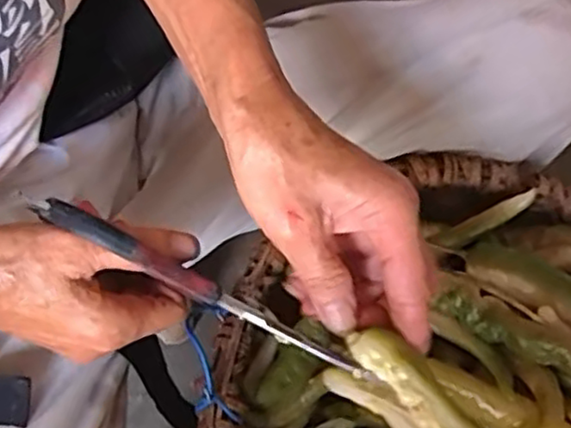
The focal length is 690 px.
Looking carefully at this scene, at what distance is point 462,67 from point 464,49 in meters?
0.012

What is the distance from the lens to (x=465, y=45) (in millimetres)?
468

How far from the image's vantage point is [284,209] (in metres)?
0.307

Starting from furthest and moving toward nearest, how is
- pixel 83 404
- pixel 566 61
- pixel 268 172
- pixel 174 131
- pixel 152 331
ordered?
1. pixel 174 131
2. pixel 566 61
3. pixel 83 404
4. pixel 152 331
5. pixel 268 172

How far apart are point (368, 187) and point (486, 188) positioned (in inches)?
8.62

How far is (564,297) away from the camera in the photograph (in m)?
0.442

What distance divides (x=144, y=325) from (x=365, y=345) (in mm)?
109

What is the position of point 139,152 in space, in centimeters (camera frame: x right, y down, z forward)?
(-11.0, -4.6, 51.3)

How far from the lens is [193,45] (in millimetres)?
346

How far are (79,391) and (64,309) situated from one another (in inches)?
4.45

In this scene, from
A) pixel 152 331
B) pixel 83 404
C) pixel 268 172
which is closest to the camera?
pixel 268 172

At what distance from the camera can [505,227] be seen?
512mm

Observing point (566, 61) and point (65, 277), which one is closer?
point (65, 277)

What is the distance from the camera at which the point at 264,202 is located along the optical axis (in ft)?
1.025

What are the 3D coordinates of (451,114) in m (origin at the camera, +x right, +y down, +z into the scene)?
(0.108, -0.065, 0.477)

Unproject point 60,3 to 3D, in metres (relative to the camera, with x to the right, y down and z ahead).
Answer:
(-0.107, -0.100, 0.322)

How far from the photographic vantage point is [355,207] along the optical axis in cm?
31.3

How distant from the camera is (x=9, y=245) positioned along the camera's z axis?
0.308 meters

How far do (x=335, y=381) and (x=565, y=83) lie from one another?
0.870 ft

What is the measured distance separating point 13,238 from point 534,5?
35.4cm

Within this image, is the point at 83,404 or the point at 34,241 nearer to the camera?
the point at 34,241

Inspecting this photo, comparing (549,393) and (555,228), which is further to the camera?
(555,228)

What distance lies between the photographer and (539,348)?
42.3 centimetres
